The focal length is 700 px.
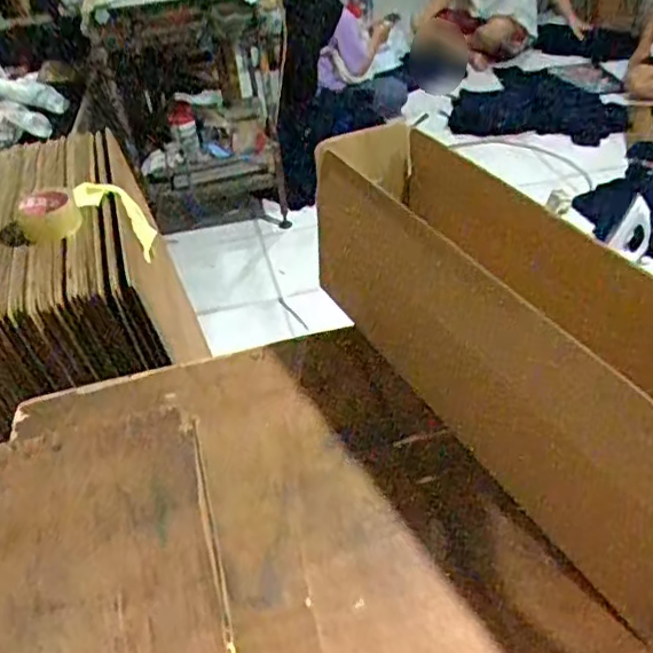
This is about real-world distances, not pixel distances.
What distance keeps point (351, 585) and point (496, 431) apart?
220 mm

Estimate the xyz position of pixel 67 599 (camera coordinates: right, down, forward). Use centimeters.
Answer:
(-24.5, 25.8, 66.0)

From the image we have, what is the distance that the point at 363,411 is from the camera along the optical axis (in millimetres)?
827

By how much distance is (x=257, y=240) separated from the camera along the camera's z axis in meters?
2.555

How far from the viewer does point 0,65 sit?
2267 mm

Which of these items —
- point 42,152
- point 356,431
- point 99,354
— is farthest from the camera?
point 42,152

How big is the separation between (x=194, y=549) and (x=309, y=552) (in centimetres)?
11.4

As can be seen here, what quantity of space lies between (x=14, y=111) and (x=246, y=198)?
78.5 cm

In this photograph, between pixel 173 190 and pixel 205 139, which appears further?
pixel 205 139

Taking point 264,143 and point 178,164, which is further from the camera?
point 264,143

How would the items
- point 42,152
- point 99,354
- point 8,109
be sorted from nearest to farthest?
point 99,354 < point 42,152 < point 8,109

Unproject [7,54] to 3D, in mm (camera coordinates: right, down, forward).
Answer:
(-1024, -873, 2242)

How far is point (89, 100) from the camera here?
7.486ft

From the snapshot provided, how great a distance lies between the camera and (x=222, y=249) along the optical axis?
250.9cm

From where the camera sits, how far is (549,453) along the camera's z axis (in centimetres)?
65.0

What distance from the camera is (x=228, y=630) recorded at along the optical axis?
624 millimetres

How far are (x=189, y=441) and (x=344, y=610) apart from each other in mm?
255

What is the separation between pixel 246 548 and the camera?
0.697 m

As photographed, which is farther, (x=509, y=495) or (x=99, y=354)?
(x=99, y=354)

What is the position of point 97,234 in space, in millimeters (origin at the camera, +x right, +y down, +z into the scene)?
(-377, -152, 1153)

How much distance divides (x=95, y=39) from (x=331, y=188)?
1.619 metres

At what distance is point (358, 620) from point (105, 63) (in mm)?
2060

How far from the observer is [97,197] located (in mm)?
1217
